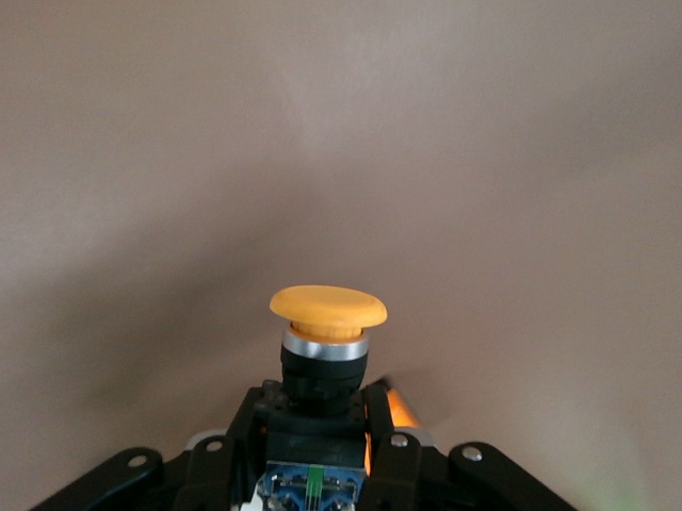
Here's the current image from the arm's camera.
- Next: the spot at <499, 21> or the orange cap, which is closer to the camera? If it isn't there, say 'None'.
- the orange cap
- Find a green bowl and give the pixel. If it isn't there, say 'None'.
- None
